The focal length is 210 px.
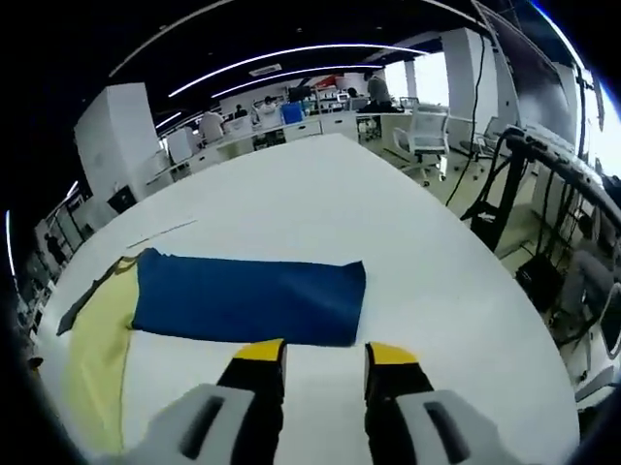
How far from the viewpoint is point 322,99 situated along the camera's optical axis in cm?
456.5

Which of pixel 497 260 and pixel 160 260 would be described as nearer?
pixel 497 260

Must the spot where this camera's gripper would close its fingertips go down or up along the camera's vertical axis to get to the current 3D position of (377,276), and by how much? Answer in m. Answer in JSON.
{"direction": "up", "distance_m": 0.026}

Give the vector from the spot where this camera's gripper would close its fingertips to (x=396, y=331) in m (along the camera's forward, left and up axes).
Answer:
(0.014, -0.047, -0.012)

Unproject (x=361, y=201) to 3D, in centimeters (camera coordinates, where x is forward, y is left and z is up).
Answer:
(30.7, -6.2, 7.0)

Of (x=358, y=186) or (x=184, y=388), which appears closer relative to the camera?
(x=184, y=388)

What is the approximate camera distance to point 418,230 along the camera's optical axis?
0.755 feet

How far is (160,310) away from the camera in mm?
191

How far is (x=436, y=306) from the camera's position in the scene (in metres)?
0.150

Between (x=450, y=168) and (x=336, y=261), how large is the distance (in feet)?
9.759

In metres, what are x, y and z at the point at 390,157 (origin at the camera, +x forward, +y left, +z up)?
(2.613, -0.987, 1.272)

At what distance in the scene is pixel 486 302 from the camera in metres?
0.136

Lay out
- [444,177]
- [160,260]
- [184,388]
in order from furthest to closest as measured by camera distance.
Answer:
[444,177]
[160,260]
[184,388]

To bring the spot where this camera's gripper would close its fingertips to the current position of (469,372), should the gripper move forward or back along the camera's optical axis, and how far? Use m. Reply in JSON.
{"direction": "back", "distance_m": 0.030}

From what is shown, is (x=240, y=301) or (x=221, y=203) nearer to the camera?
(x=240, y=301)

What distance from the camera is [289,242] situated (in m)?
0.254

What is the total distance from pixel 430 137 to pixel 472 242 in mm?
2221

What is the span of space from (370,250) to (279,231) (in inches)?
5.09

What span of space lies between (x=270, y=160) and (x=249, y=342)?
2.042 ft

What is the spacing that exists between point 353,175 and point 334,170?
58 millimetres

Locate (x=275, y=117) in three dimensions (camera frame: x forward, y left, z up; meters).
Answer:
(1.939, 0.526, 1.456)

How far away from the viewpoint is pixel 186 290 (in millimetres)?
214

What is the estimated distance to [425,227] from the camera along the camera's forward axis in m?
0.231

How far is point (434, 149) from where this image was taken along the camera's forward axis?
1828 millimetres

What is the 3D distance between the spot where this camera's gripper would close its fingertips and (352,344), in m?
0.027

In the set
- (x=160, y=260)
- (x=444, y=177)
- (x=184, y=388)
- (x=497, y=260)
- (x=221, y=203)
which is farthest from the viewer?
(x=444, y=177)

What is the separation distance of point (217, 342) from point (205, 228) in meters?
0.252
